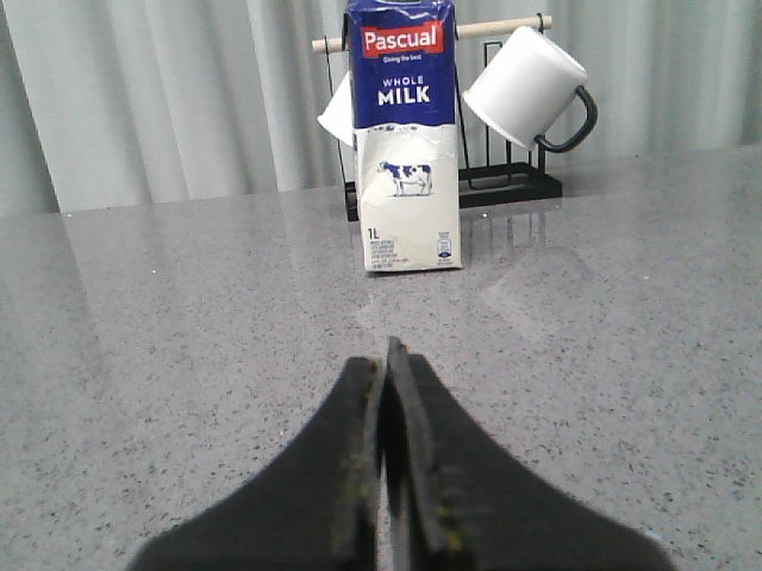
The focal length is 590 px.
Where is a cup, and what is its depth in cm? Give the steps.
Pixel: (530, 82)
Edges: (492, 60), (586, 135)
Apparent span = √((586 − 492)² + (135 − 60)²) = 120 px
Actual span ≈ 11.3 cm
Distance = focal length × actual span ÷ apparent span = 590 × 11.3 ÷ 120 = 55.6 cm
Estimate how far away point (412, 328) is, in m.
0.357
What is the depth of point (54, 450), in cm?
27.8
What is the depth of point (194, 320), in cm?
40.1
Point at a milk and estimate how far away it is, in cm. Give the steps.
Pixel: (400, 41)
Edges: (354, 136), (457, 133)
Apparent span = √((457 − 354)² + (136 − 133)²) = 103 px
Actual span ≈ 7.1 cm
Distance = focal length × actual span ÷ apparent span = 590 × 7.1 ÷ 103 = 40.7 cm
